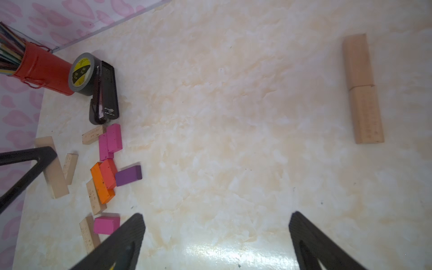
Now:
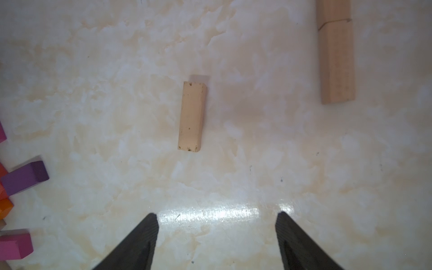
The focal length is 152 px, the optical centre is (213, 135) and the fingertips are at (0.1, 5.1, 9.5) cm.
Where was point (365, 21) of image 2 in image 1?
[388, 85]
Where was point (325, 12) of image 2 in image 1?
[352, 80]
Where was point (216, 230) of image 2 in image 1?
[262, 240]
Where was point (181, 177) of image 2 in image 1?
[236, 190]
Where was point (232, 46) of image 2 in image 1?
[281, 99]
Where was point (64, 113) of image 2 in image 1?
[161, 135]
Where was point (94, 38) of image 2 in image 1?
[188, 91]
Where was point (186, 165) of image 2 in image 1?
[240, 180]
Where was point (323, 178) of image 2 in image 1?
[362, 207]
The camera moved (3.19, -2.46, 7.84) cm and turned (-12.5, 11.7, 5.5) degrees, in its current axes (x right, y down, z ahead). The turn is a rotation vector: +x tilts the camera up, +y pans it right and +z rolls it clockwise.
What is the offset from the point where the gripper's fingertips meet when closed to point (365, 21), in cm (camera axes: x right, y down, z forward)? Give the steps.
Same point in image 1: (388, 85)
Lens distortion: small
With the camera's turn undone = (388, 85) rotated by (12.5, -11.7, -5.5) degrees = (335, 44)
Parallax in x = 335 - 365 = -30 px
Pixels from centre = 335 - 213 = 122 px
Depth = (focal length · move right - pixels from centre · move ahead) / parallax = (152 · 3.19 - 122 · 7.84) / (-30) = (484.88 - 956.48) / (-30) = -471.6 / (-30) = 15.7 cm
Right of the camera ≈ 15.7 cm
Down from the camera ≈ -11.1 cm
From the fingertips = (right, down, depth) - fingertips = (15.7, -11.1, 15.7) - (0.1, 5.1, 9.5) = (15.6, -16.2, 6.2) cm
Would the fingertips close on that exact spot? no
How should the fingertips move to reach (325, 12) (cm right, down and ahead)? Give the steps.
Same point in image 1: (352, 80)
Lens distortion: small, but non-square pixels can throw off triangulation
Estimated depth ≈ 15.3 cm
Right of the camera ≈ 11.3 cm
Down from the camera ≈ -11.6 cm
From the fingertips = (right, down, depth) - fingertips = (11.3, -11.6, 15.3) - (0.1, 5.1, 9.5) = (11.2, -16.7, 5.8) cm
Would the fingertips close on that exact spot? no
